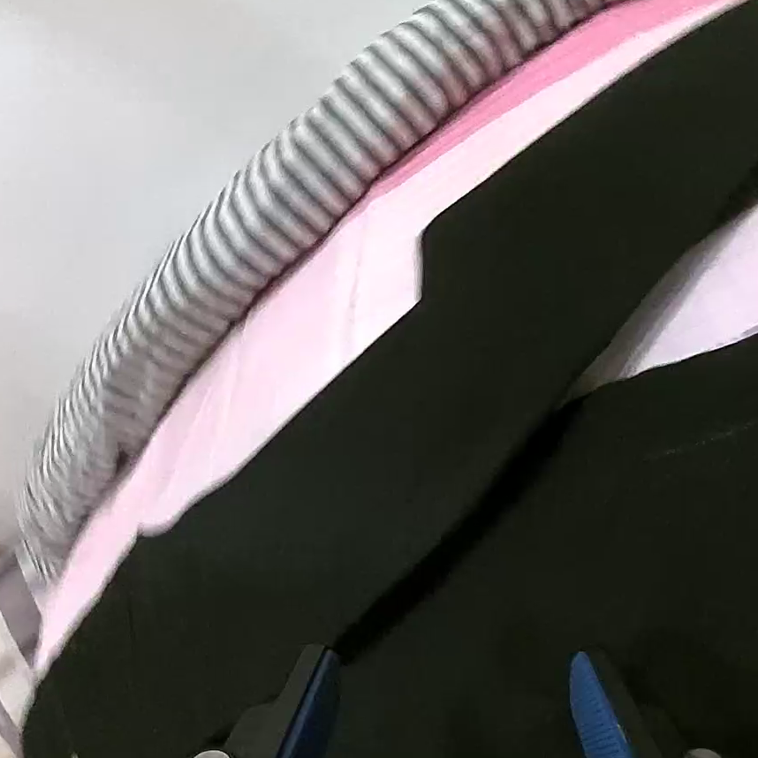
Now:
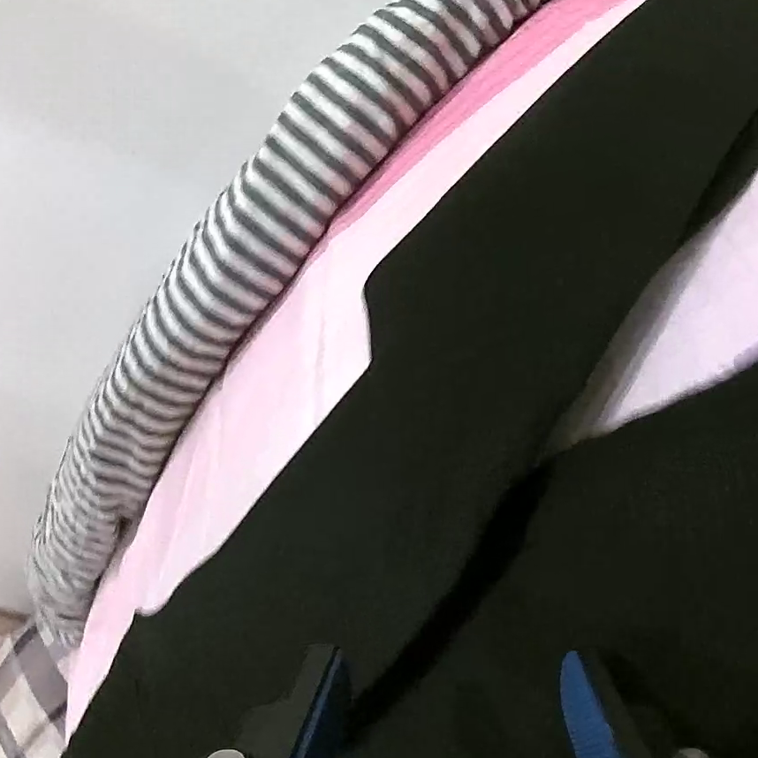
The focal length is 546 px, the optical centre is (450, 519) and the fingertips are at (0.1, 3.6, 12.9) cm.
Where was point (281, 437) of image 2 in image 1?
[299, 383]
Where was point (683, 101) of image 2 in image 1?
[721, 117]
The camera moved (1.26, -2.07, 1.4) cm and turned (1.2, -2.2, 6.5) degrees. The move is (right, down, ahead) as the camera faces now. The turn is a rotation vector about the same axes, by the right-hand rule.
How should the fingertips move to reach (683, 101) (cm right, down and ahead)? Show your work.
Same point in image 1: (721, 117)
Lens distortion: too large to triangulate
Estimated depth ~ 13.8 cm
Right of the camera ~ 8.3 cm
Down from the camera ~ -15.0 cm
Offset = (right, down, depth) - fingertips = (8.3, -15.0, 13.8) - (0.1, 3.6, 12.9) = (8.2, -18.6, 0.9) cm
Would closing now pinch that exact spot? no
